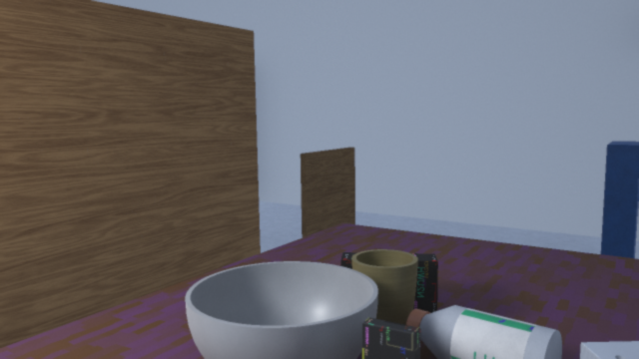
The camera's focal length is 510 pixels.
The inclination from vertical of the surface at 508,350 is 28°.
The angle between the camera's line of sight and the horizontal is 7°.
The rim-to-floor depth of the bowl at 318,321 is 7.1 centimeters.
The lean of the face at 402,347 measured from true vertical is 0°.
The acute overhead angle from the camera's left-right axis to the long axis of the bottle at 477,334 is 40°.
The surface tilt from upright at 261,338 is 2°.
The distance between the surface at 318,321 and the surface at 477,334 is 14.5 centimeters.
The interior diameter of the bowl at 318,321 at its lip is 16.1 centimeters.
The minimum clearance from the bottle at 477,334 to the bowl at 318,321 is 3.8 centimeters.
